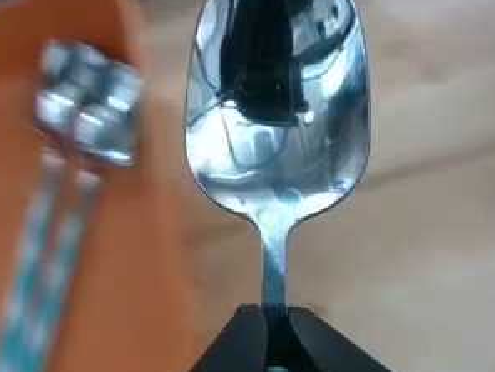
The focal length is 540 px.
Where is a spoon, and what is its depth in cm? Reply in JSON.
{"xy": [278, 81], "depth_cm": 10.6}
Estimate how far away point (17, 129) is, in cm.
28.2
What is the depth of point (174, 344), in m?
0.252
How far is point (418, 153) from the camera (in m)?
0.264
